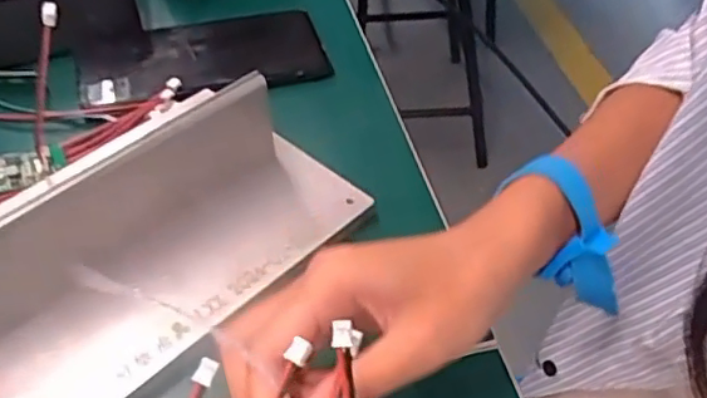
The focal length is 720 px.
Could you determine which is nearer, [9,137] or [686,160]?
[686,160]

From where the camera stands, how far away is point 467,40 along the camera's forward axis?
1.57 meters

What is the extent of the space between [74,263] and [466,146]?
1.08 metres

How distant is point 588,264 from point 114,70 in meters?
0.34

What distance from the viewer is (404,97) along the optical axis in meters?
1.62

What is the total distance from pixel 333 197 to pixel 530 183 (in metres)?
0.12

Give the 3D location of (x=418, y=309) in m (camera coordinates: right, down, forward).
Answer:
(0.025, 0.042, 0.262)

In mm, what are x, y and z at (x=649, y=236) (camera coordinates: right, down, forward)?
(144, 19, 337)

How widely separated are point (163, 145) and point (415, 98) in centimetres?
132.0

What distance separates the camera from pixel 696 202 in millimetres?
317

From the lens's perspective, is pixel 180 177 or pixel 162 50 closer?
pixel 180 177

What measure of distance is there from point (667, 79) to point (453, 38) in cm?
120.9

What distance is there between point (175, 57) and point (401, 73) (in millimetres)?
1140

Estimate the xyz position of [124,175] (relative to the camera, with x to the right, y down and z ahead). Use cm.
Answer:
(-10.4, -1.0, 34.1)

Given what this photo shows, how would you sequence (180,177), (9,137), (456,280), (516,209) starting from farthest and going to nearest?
1. (9,137)
2. (180,177)
3. (516,209)
4. (456,280)

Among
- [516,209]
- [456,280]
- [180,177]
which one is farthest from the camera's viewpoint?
[180,177]

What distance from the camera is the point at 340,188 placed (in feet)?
1.28

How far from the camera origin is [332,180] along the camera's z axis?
39.6 centimetres

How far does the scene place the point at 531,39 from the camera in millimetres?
1742

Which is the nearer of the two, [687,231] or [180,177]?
[687,231]

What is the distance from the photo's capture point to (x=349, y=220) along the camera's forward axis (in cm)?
37.7

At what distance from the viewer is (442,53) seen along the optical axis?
5.134 feet

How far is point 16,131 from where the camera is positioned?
46.5 centimetres
